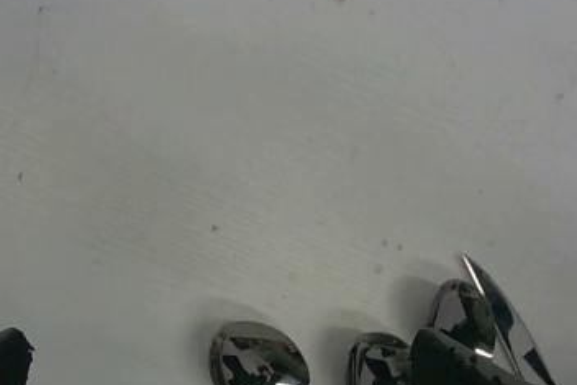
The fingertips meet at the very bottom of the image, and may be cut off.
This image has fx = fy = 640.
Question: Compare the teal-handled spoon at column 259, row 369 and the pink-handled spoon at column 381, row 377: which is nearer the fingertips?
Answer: The teal-handled spoon

